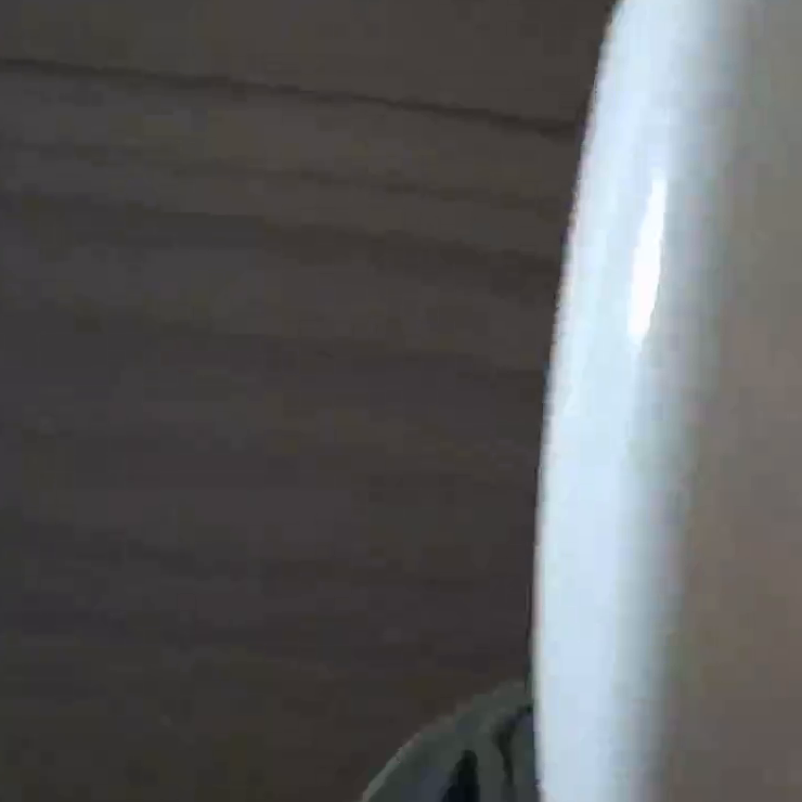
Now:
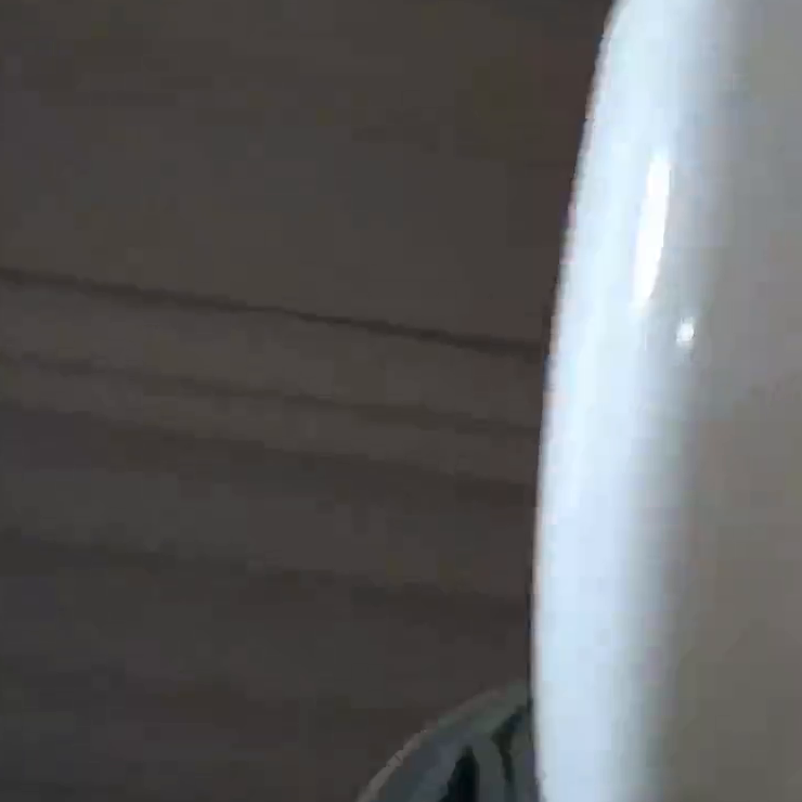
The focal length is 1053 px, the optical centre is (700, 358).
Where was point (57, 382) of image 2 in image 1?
[125, 174]
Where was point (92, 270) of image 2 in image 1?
[149, 62]
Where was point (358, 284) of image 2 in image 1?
[414, 67]
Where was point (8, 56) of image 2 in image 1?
out of view
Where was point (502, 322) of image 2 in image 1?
[559, 103]
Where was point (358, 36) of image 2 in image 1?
out of view
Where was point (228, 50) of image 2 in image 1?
out of view
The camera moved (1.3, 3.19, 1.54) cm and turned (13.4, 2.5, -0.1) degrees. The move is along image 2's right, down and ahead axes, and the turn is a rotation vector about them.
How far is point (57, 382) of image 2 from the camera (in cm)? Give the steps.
Same point in image 1: (125, 174)
Lens distortion: too large to triangulate
Depth ~ 111.2 cm
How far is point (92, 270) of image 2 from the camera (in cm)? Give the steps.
Same point in image 1: (149, 62)
Lens distortion: too large to triangulate
Depth ~ 107.6 cm
